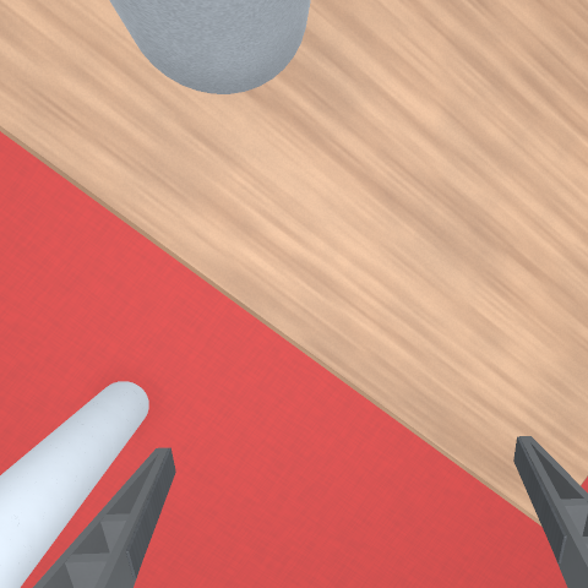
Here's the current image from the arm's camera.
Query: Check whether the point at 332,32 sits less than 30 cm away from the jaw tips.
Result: Yes
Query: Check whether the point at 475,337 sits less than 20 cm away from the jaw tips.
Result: Yes
